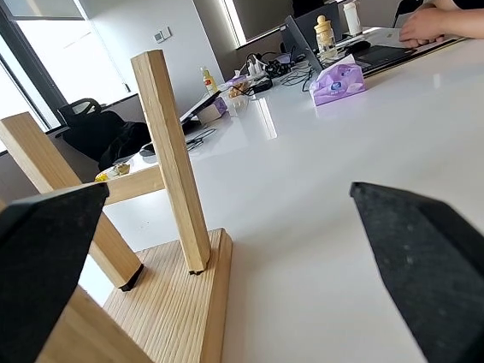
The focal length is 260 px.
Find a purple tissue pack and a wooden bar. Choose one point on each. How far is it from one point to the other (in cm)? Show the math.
Purple tissue pack: at (339, 81), depth ≈ 63.5 cm
Wooden bar: at (157, 102), depth ≈ 21.3 cm
Difference across the image ≈ 35.8 cm
Depth difference = 63.5 - 21.3 = 42.2 cm
Straight-line distance = √(difference across the image² + depth difference²) = √(35.8² + 42.2²) = 55.3 cm
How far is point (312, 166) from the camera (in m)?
0.408
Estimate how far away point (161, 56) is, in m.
0.210
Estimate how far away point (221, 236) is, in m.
0.295
